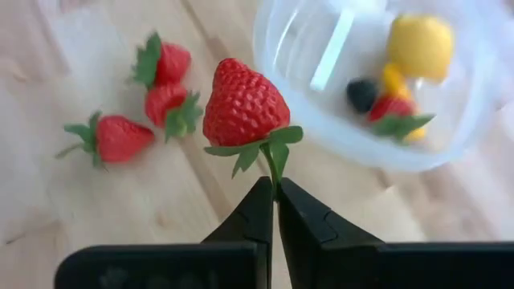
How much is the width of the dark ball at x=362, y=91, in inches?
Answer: Approximately 0.9 in.
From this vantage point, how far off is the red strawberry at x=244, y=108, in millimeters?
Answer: Approximately 108 mm.
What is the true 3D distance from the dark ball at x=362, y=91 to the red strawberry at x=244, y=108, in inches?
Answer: Approximately 4.8 in.
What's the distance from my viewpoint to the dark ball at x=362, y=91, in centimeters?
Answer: Approximately 19.3 cm.
